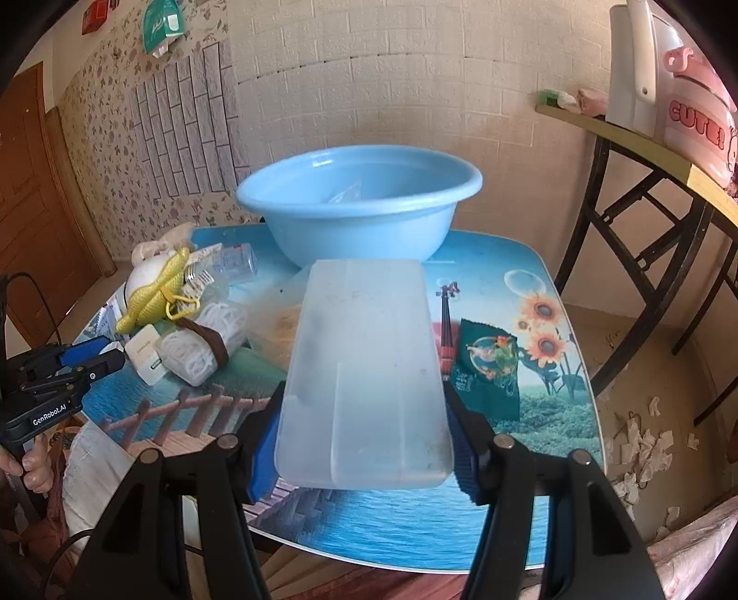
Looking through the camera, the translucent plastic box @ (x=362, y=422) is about 4 inches away.
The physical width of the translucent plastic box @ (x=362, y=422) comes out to 2 inches.
